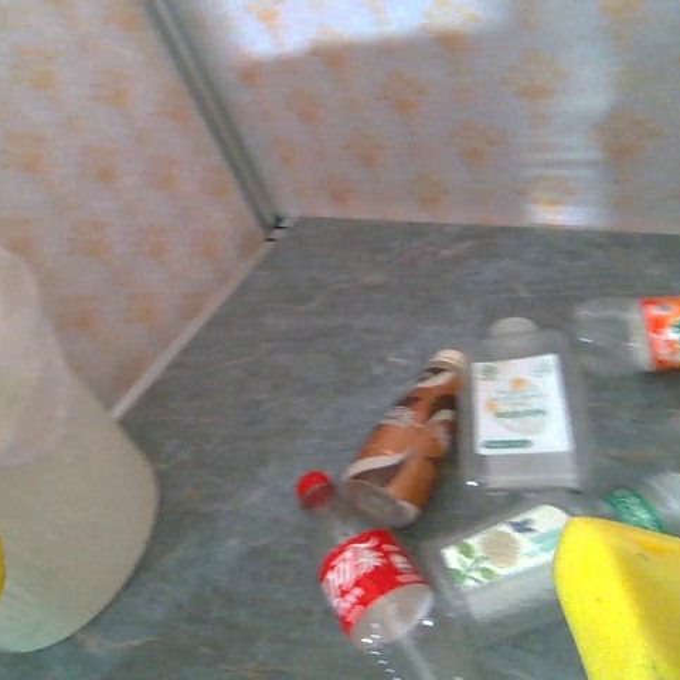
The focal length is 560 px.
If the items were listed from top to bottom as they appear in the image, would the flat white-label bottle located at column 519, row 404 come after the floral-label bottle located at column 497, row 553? no
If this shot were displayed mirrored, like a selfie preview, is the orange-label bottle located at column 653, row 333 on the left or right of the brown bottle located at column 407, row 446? left
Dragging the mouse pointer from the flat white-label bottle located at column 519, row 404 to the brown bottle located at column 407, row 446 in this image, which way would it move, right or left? left
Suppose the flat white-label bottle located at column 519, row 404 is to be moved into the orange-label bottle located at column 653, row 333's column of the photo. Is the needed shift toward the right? yes
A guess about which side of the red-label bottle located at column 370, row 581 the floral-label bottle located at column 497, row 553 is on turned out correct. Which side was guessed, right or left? right
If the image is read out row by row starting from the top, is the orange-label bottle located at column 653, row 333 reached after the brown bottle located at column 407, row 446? no
